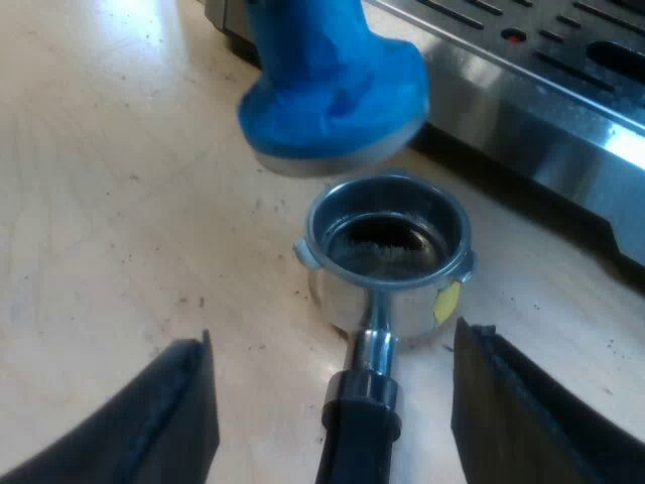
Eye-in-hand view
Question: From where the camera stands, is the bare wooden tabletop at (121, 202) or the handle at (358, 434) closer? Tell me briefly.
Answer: The handle, it seems.

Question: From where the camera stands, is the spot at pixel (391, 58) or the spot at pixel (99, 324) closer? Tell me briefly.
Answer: The spot at pixel (391, 58), it seems.

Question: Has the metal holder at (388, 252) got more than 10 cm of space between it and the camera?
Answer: Yes

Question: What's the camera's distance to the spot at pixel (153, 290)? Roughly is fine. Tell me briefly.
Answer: Approximately 25 cm.

